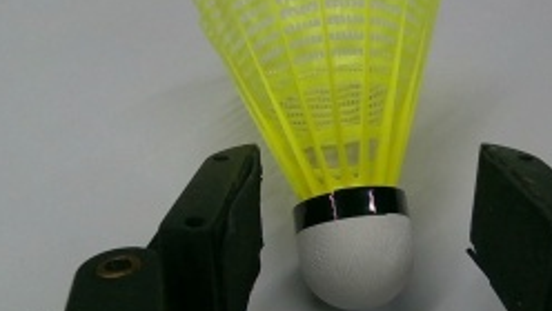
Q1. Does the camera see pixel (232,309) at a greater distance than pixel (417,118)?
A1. no

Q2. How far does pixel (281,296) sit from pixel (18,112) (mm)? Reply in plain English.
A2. The Euclidean distance from pixel (18,112) to pixel (281,296) measures 99 millimetres.

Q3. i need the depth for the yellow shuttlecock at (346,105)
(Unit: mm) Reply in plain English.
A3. Along the camera's viewing axis, the yellow shuttlecock at (346,105) is 96 millimetres out.

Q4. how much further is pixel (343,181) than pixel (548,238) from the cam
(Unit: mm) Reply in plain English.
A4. The distance from the camera to pixel (343,181) minus the distance to pixel (548,238) comes out to 30 millimetres.

